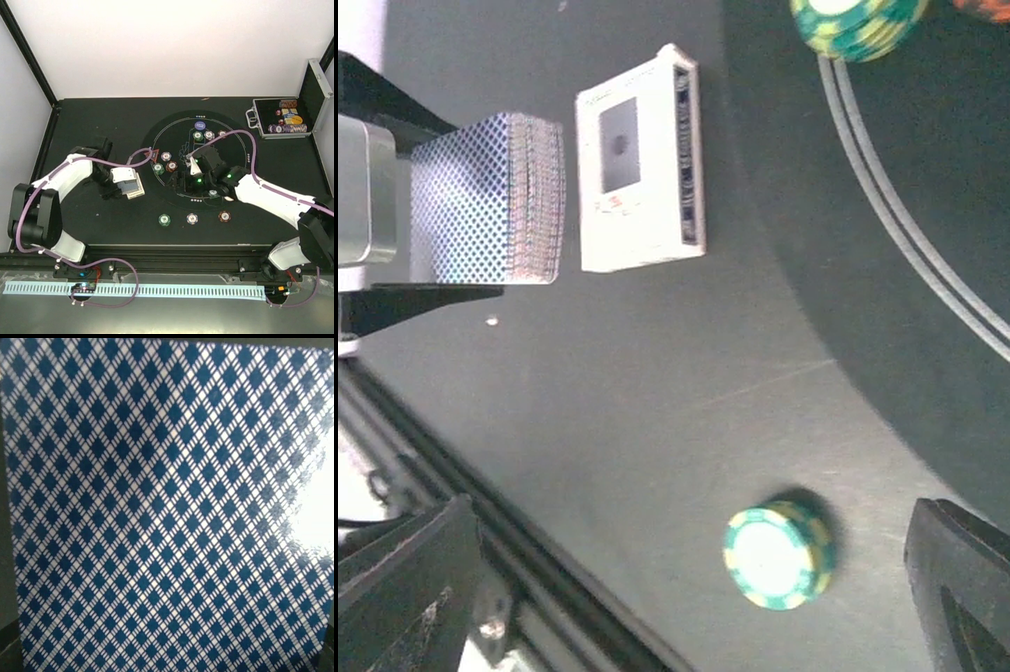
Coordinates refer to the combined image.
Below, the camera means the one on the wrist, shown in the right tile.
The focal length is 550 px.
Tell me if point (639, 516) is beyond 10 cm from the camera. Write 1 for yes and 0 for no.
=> 1
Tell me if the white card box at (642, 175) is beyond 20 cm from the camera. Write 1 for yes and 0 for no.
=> 1
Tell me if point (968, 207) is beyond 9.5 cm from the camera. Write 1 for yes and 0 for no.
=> 1
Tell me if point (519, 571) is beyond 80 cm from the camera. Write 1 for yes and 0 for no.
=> 0
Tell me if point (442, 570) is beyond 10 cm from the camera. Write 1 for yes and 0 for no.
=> 0
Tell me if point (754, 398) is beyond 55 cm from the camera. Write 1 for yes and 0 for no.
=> 0
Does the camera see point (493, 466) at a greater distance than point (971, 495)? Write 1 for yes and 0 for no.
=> 1
